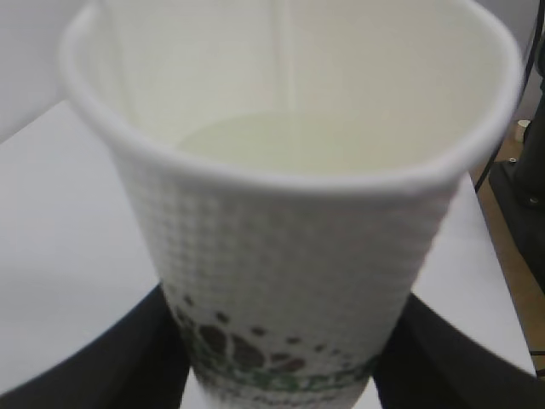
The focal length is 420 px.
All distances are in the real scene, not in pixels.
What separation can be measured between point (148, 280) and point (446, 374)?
31.7cm

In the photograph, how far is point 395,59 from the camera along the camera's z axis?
0.334ft

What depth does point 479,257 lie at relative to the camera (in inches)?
14.64

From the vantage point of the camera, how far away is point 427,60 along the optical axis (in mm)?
94

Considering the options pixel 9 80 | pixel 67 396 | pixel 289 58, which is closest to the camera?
pixel 67 396

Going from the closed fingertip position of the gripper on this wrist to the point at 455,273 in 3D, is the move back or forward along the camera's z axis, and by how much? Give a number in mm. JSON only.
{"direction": "forward", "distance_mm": 237}

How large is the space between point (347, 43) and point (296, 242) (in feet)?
0.23

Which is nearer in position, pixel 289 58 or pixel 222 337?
pixel 222 337

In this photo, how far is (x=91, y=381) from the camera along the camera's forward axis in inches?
2.69

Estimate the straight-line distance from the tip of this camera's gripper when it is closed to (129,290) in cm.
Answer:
26.1

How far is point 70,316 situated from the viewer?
1.072 feet

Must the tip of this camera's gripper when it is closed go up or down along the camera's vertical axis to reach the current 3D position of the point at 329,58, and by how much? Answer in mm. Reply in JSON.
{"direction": "up", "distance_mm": 68}

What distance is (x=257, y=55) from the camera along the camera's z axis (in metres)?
0.12

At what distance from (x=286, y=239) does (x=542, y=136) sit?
1.285 feet

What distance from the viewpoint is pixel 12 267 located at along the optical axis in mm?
371

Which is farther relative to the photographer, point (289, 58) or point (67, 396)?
point (289, 58)

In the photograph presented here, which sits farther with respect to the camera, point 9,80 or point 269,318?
point 9,80

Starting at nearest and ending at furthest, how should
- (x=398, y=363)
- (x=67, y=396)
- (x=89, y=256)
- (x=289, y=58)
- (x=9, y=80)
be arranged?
(x=67, y=396), (x=398, y=363), (x=289, y=58), (x=89, y=256), (x=9, y=80)

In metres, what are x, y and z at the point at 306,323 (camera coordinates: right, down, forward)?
(0.006, 0.022, 0.070)

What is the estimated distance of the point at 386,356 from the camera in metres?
0.10

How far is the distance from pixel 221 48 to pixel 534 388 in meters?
0.10

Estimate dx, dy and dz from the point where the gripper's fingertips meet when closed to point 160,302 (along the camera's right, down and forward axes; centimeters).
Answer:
(-2.8, -0.6, -2.3)

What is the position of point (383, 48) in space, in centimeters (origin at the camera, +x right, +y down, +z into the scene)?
(2.7, -3.5, 10.4)

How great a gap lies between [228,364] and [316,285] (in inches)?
1.25

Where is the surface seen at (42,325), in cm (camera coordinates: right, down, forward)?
(-17.5, 10.2, 32.1)

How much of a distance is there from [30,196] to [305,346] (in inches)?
18.34

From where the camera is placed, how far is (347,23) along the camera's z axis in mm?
108
